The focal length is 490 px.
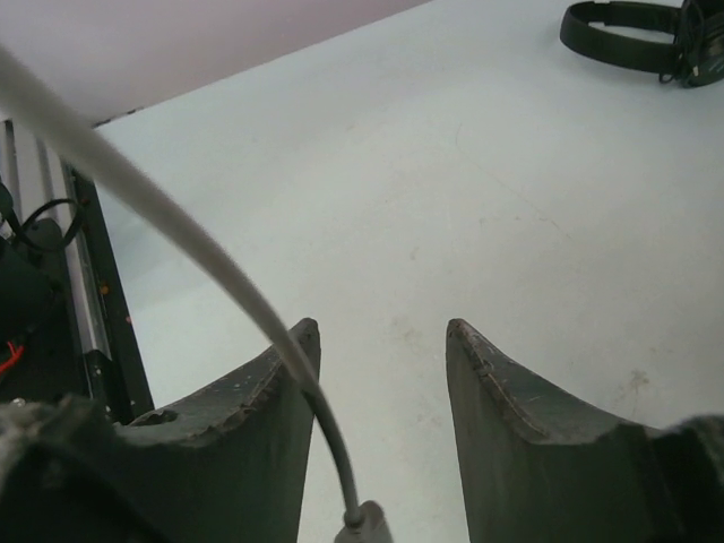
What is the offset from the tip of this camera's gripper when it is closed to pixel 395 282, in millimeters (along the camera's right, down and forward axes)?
(19, -10, 203)

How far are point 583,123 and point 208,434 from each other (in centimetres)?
45.1

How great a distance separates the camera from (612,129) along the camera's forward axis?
0.42 m

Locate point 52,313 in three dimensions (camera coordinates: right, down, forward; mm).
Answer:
(-227, 31, 365)

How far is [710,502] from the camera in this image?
0.03m

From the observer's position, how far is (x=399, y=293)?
345 mm

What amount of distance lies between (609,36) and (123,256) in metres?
0.45

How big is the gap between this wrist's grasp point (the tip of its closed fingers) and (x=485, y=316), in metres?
0.19

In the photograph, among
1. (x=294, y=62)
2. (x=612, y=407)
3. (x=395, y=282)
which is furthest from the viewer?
(x=294, y=62)

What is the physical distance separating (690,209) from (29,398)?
48.5 cm

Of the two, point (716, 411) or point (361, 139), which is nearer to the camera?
point (716, 411)

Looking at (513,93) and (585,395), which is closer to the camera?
(585,395)

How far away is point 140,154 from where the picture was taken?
0.49m

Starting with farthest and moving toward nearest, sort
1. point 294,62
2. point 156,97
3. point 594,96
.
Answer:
1. point 156,97
2. point 294,62
3. point 594,96

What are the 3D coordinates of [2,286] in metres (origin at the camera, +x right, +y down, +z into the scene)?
(-0.235, 0.010, 0.327)

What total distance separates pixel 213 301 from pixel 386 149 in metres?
0.20

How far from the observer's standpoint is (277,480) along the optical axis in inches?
3.61

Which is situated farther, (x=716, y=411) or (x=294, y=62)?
(x=294, y=62)

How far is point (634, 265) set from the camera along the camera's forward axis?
0.33 metres

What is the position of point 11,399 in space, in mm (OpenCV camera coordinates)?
(-231, 85, 328)

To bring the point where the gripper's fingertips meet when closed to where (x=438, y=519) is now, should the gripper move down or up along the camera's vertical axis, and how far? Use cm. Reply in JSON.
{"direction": "down", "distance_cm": 11.4}

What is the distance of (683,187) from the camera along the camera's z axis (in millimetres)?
369

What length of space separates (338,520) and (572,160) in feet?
1.08

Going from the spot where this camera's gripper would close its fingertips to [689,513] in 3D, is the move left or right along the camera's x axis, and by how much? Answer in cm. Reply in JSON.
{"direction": "right", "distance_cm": 1.8}

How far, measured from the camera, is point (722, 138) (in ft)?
1.29

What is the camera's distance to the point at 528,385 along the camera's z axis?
9.1cm

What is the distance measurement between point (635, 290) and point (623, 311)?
2.0cm
